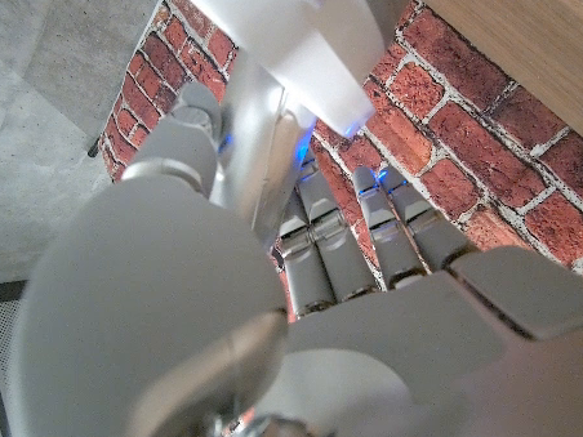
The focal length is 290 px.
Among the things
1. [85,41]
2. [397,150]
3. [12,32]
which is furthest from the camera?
[85,41]

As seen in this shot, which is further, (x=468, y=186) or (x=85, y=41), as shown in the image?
(x=85, y=41)

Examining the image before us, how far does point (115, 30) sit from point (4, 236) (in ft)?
2.656

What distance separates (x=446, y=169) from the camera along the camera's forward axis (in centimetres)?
43.9

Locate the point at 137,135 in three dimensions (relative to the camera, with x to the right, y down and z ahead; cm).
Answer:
(-43.8, -21.9, 88.1)

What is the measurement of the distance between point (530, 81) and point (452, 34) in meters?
0.146

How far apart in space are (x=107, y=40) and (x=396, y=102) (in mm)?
799

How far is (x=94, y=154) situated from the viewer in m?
1.055

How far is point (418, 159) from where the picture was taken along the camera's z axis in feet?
1.524

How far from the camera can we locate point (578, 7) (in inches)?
8.96

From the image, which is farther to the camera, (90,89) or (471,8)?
(90,89)

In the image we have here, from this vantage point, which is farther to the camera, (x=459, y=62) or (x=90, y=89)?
(x=90, y=89)

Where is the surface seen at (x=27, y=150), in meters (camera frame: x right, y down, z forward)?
(-0.778, -0.187, 0.944)

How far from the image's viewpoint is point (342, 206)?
52.8 cm

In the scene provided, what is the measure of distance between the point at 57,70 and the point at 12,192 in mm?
441

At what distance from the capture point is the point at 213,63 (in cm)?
72.5

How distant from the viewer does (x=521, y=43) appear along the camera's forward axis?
0.321 m

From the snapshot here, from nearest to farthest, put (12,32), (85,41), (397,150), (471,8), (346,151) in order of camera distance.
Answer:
(471,8)
(397,150)
(346,151)
(12,32)
(85,41)

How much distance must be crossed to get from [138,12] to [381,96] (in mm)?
717

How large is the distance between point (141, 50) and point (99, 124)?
0.279 m

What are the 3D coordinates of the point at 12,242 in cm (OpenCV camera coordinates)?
(-101.5, 8.3, 116.6)

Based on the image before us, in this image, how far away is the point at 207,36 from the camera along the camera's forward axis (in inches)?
28.85

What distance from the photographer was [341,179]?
1.766ft
